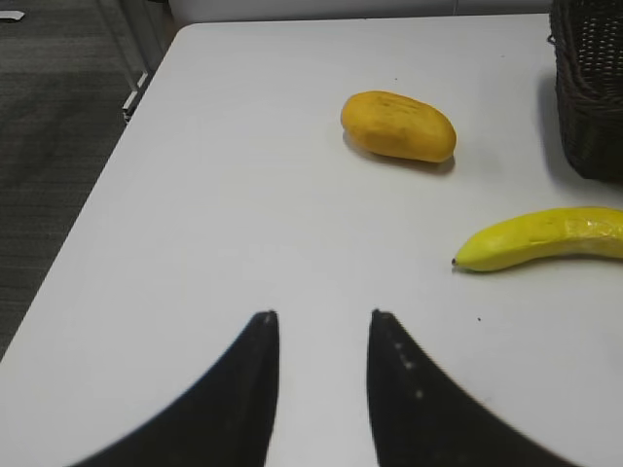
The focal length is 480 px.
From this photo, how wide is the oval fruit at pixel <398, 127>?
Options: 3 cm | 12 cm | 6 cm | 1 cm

6 cm

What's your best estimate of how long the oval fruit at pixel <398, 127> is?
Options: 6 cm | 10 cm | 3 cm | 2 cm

10 cm

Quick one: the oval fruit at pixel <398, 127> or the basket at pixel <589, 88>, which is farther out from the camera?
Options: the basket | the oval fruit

the oval fruit

